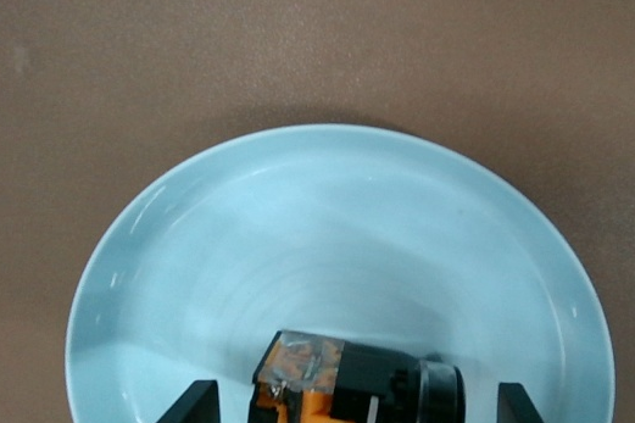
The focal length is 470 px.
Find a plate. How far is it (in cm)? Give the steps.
Location: (366, 235)
Edge pixels: (70, 320), (603, 320)
Size in the image = 603 - 70 = 533 px
True size ≈ 17.4 cm
Depth = focal length × true size / size in the image = 470 × 17.4 / 533 = 15.3 cm
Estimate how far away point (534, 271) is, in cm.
15.7
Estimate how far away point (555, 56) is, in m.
0.150
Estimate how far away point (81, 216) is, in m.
0.167
